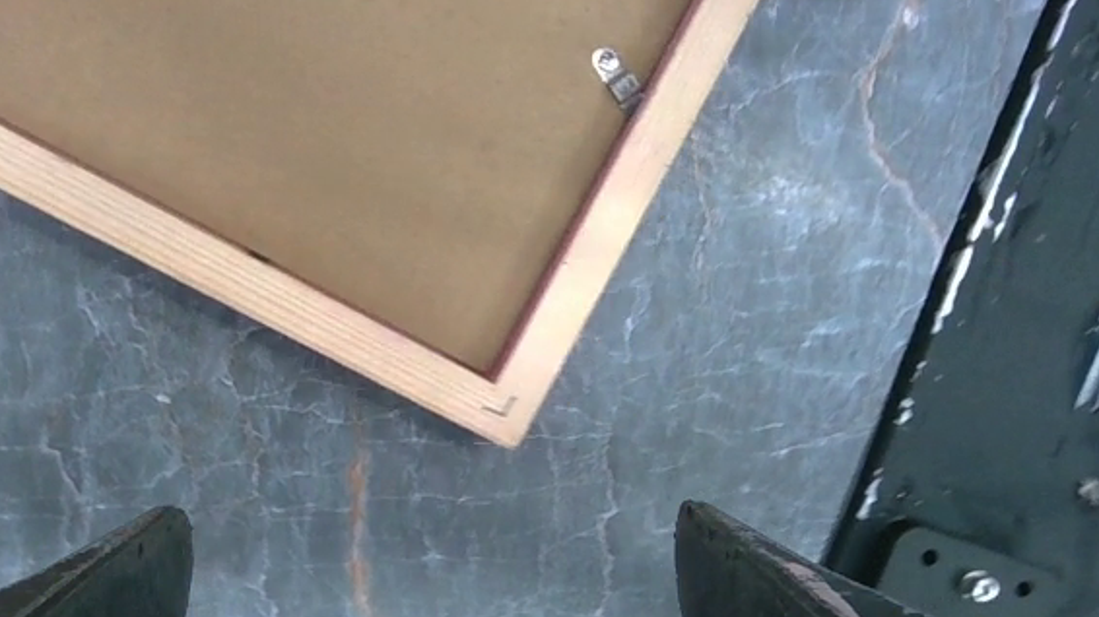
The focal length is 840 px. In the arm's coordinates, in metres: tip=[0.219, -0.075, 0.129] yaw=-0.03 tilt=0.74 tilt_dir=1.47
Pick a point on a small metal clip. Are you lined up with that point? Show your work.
Small metal clip: at (618, 78)
Going straight down, the gripper lands at: (408, 423)
Offset right in the image ≈ 0.064 m
Offset up in the image ≈ 0.105 m
Image right, in the arm's axes = (cos(yaw), sin(yaw)) = (cos(-0.03), sin(-0.03)) = (1.000, -0.030)
Image up, in the arm's axes = (-sin(yaw), cos(yaw)) = (0.030, 1.000)
Move = offset right × image right + offset up × image up = 0.064 × (1.000, -0.030) + 0.105 × (0.030, 1.000) = (0.067, 0.103) m
New position = tip + move = (0.219, -0.075) + (0.067, 0.103) = (0.286, 0.028) m
Length of the move = √(0.067² + 0.103²) = 0.123 m
Lined up (within 0.02 m)? 0.123 ≥ 0.02, so no
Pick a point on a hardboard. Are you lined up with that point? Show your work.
Hardboard: at (344, 101)
Going straight down, the gripper lands at: (408, 423)
Offset right in the image ≈ -0.018 m
Offset up in the image ≈ 0.097 m
Image right, in the arm's axes = (cos(yaw), sin(yaw)) = (cos(-0.03), sin(-0.03)) = (1.000, -0.030)
Image up, in the arm's axes = (-sin(yaw), cos(yaw)) = (0.030, 1.000)
Move = offset right × image right + offset up × image up = -0.018 × (1.000, -0.030) + 0.097 × (0.030, 1.000) = (-0.015, 0.098) m
New position = tip + move = (0.219, -0.075) + (-0.015, 0.098) = (0.204, 0.023) m
Length of the move = √((-0.015)² + 0.098²) = 0.099 m
Lined up (within 0.02 m)? 0.099 ≥ 0.02, so no
